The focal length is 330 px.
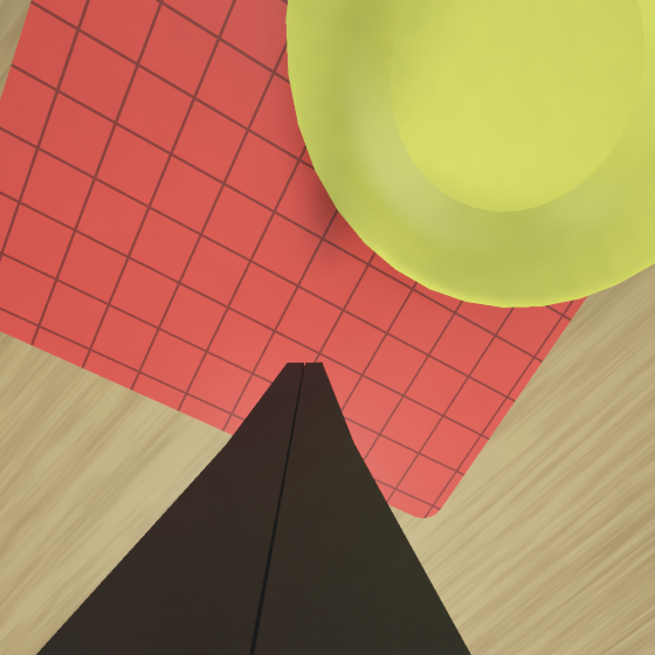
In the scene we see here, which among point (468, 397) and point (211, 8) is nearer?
point (211, 8)

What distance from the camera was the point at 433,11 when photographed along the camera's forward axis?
136 mm

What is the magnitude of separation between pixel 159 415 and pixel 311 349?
88 mm

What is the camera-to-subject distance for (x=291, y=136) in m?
0.15

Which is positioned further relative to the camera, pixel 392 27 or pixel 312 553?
pixel 392 27

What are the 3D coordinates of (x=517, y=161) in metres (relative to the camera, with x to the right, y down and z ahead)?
(0.086, -0.075, 0.150)

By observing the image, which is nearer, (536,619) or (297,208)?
(297,208)

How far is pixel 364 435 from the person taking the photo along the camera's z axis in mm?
180

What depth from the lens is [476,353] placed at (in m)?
0.17

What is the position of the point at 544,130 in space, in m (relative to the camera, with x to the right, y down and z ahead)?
(0.097, -0.088, 0.147)

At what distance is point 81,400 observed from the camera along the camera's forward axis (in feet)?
0.56

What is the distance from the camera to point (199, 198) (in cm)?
15.1

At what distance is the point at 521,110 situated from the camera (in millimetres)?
145

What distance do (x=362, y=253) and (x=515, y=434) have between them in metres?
0.13

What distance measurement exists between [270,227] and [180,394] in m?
0.10

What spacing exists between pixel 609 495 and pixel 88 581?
1.025ft

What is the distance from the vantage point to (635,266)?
14.2 centimetres
